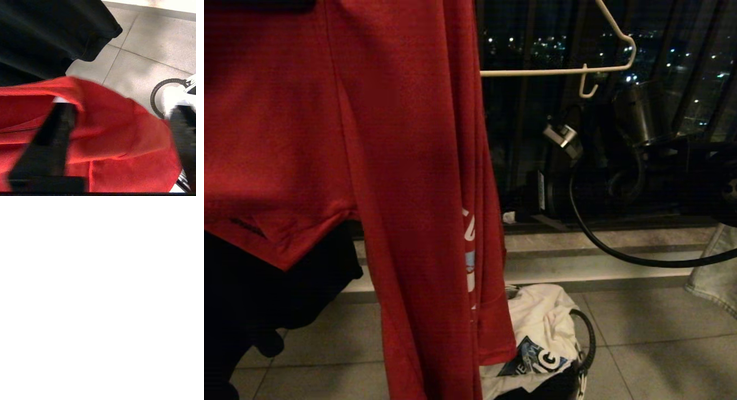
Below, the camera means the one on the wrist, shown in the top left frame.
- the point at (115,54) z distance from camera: 1.128 m
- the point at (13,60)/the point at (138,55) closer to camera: The point at (13,60)
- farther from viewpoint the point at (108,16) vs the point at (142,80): The point at (142,80)
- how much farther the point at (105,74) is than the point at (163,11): 0.263 m
